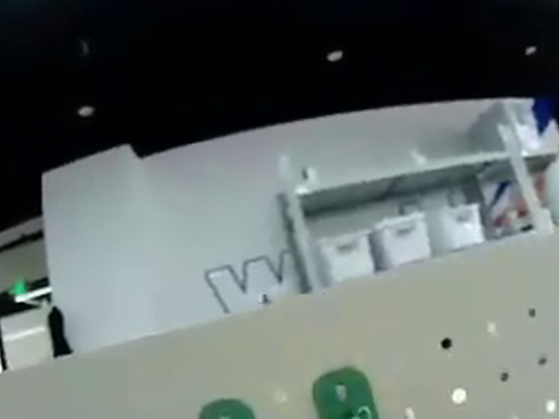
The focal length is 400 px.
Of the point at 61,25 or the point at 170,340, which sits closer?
the point at 170,340

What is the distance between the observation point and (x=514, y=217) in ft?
8.108

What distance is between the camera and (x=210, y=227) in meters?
2.763

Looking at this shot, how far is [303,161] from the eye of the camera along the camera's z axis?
9.603 feet

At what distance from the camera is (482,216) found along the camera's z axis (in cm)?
270.0

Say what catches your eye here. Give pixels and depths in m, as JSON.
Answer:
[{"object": "grey wall", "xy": [146, 236], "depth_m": 2.648}]

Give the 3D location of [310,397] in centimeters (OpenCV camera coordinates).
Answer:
(1.1, 7.9, 15.6)

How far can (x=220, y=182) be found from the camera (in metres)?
2.871

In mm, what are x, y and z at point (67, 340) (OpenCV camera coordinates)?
(-1368, 745, 2171)

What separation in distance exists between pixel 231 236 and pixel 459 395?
2.626 metres

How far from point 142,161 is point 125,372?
295.4 cm

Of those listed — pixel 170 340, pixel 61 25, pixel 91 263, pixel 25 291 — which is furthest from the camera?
pixel 25 291

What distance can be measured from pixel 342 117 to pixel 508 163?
1.292 metres

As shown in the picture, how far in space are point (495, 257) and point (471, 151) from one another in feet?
10.469

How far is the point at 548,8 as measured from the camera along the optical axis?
6.894 feet

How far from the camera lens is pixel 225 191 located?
2.848m

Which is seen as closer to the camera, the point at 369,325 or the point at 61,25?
the point at 369,325

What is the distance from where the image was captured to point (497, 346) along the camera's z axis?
6.32 inches
